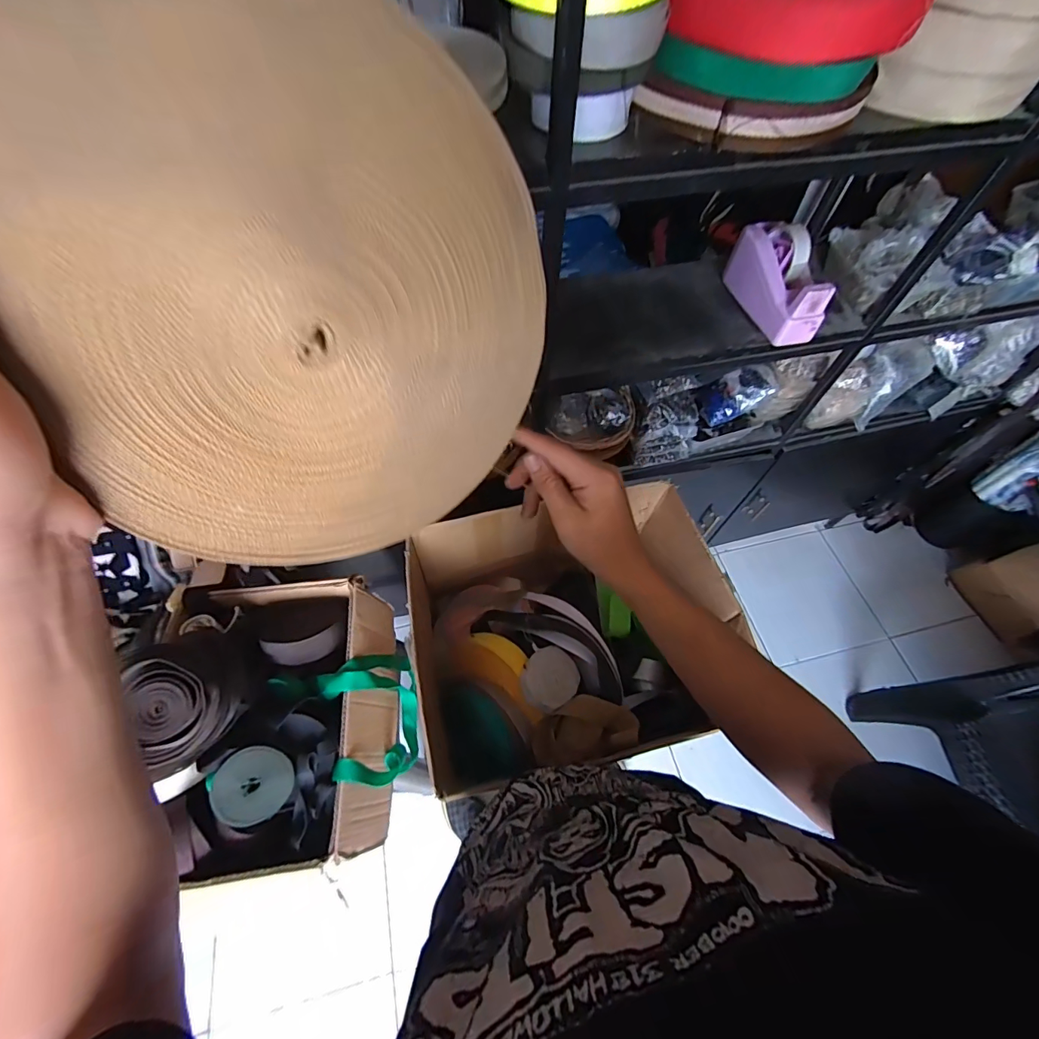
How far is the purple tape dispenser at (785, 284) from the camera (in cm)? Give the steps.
Opposite edges: (778, 222), (778, 347)
Actual size: about 19.6 cm
Apparent size = 347 - 222 = 125 px
Focal length: about 450 px
Distance = focal length * actual size / apparent size = 450 * 19.6 / 125 = 70.6 cm
